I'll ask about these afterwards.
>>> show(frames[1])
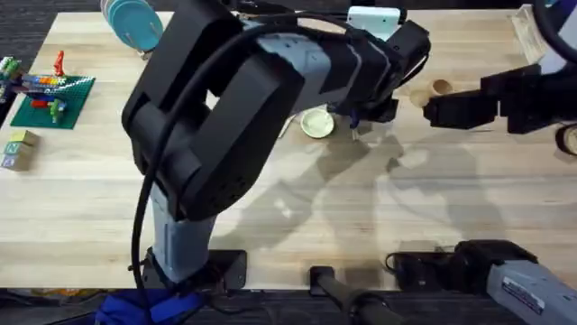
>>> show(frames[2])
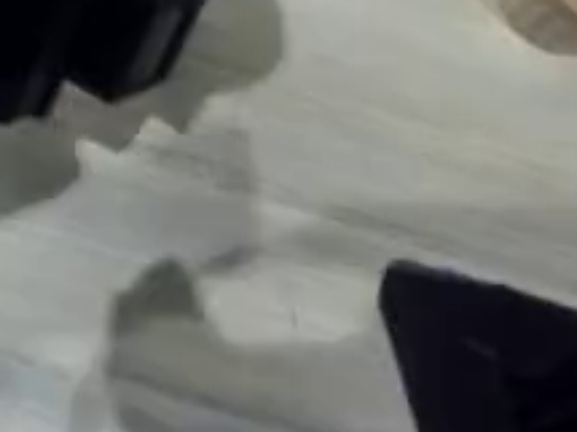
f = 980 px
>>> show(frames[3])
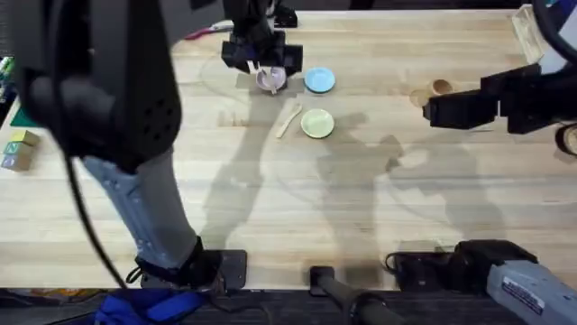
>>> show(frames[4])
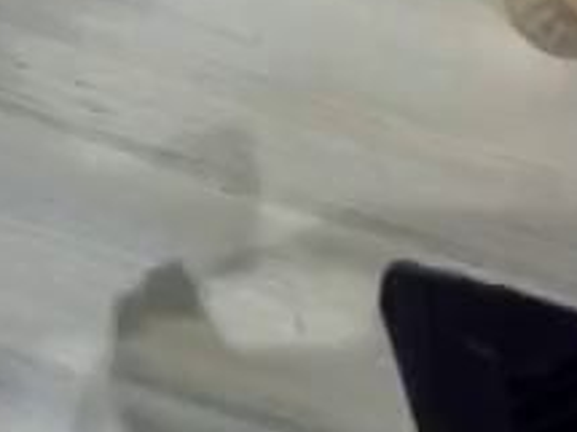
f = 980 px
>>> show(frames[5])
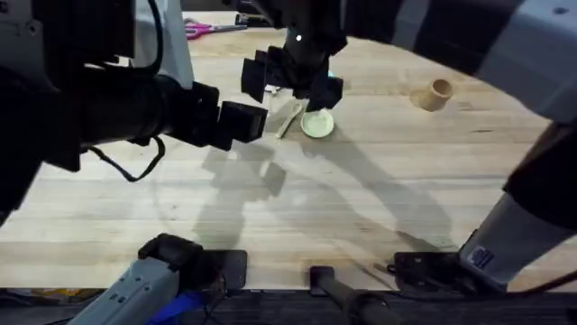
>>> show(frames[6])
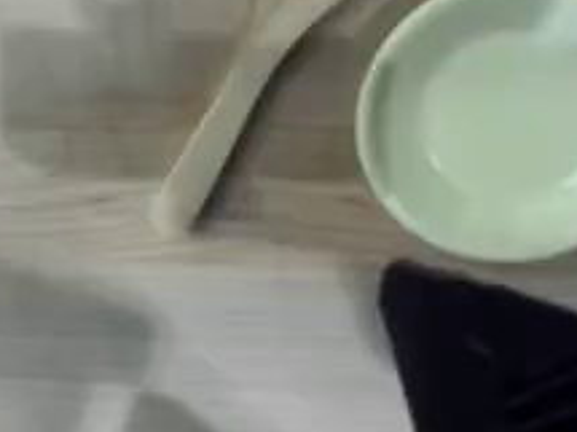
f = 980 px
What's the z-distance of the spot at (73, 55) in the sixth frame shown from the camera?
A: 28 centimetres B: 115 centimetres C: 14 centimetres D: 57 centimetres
A: 28 centimetres

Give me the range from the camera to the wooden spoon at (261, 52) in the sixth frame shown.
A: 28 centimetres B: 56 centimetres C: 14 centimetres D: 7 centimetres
A: 28 centimetres

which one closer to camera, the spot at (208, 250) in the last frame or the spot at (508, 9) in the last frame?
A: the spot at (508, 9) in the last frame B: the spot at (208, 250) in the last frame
A: the spot at (508, 9) in the last frame

